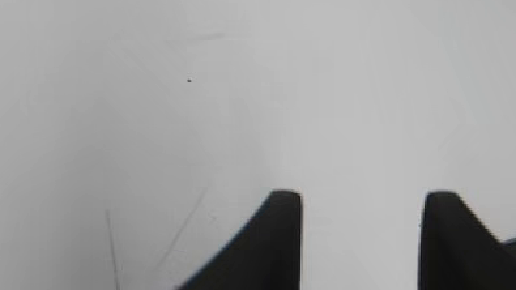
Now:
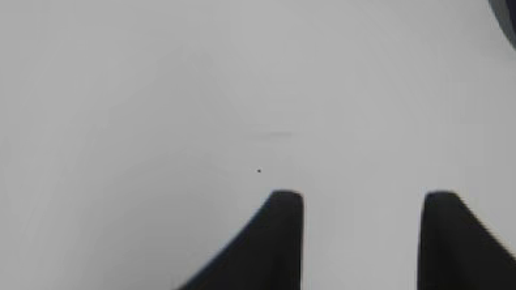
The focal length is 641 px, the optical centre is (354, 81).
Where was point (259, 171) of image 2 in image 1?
[190, 81]
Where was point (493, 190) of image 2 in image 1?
[442, 77]
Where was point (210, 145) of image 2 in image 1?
[133, 56]
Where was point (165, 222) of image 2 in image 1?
[94, 147]
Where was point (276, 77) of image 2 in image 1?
out of view
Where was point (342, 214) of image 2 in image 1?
[287, 120]
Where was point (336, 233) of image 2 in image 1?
[282, 140]
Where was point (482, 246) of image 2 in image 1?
on the gripper
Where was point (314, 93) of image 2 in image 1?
out of view
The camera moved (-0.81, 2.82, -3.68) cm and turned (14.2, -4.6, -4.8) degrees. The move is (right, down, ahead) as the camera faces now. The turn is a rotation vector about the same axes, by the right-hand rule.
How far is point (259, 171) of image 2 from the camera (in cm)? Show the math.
In image 1: (190, 81)
Lens distortion: small
With the camera's turn undone = (190, 81) rotated by (-14.2, 4.6, 4.8) degrees = (234, 230)
Disparity in y = 230 - 171 = 59 px
Pixels from centre = 230 - 81 = 149 px
Depth = (focal length * move down - pixels from centre * move ahead) / disparity = (641 * 2.82 - 149 * (-3.68)) / 59 = (1807.62 - (-548.32)) / 59 = 2355.94 / 59 = 39.9 cm
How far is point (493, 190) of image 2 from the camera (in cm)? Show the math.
In image 1: (442, 77)
Lens distortion: small
With the camera's turn undone = (442, 77) rotated by (-14.2, 4.6, 4.8) degrees = (492, 250)
Disparity in y = 250 - 190 = 60 px
Pixels from centre = 250 - 81 = 169 px
Depth = (focal length * move down - pixels from centre * move ahead) / disparity = (641 * 2.82 - 169 * (-3.68)) / 60 = (1807.62 - (-621.92)) / 60 = 2429.54 / 60 = 40.5 cm
